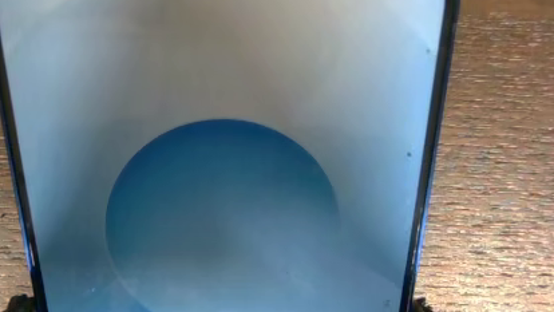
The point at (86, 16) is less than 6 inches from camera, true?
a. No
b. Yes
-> b
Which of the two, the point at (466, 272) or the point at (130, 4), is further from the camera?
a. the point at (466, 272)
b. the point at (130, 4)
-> a
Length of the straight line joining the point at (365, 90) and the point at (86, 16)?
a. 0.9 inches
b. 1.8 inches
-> b
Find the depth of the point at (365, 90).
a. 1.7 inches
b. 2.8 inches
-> b
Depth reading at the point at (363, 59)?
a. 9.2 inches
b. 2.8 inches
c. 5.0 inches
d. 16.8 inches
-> b
